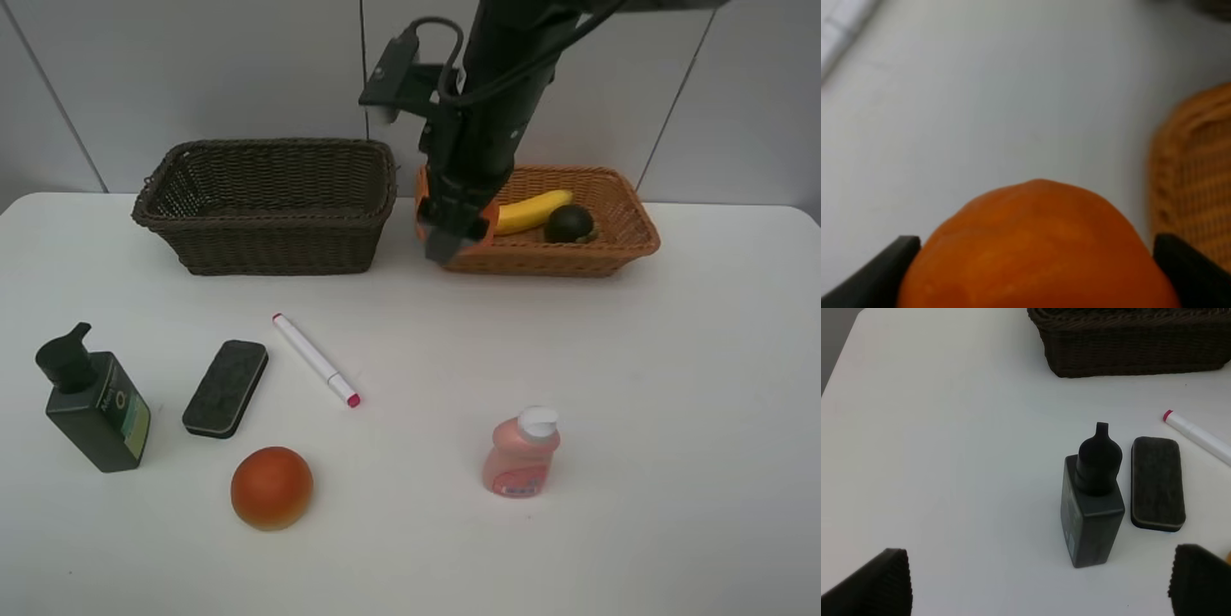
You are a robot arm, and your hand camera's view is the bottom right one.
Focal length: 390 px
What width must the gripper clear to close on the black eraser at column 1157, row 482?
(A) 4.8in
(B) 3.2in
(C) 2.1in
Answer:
(C) 2.1in
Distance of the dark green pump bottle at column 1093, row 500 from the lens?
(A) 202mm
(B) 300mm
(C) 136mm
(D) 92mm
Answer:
(B) 300mm
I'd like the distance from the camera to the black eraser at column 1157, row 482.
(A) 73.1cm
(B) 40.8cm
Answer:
(B) 40.8cm
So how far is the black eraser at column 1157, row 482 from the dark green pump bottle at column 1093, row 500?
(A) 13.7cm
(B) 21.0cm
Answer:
(A) 13.7cm
